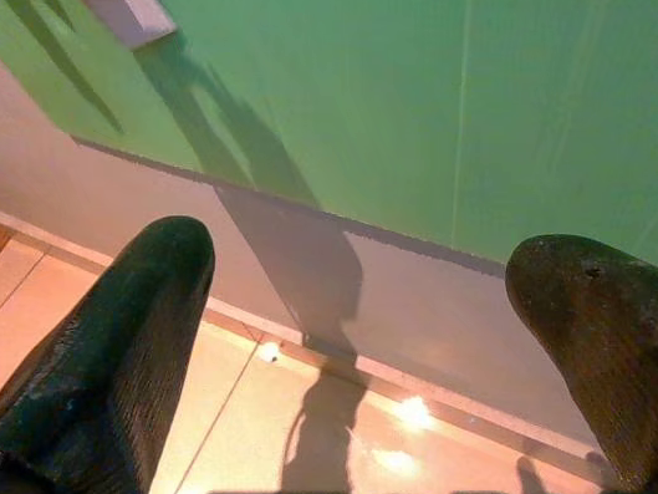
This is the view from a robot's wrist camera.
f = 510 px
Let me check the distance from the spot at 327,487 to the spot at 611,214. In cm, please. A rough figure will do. 62
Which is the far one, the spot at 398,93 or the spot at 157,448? spot at 398,93
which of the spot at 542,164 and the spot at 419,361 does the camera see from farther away spot at 419,361
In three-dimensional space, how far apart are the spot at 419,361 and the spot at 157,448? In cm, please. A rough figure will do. 58
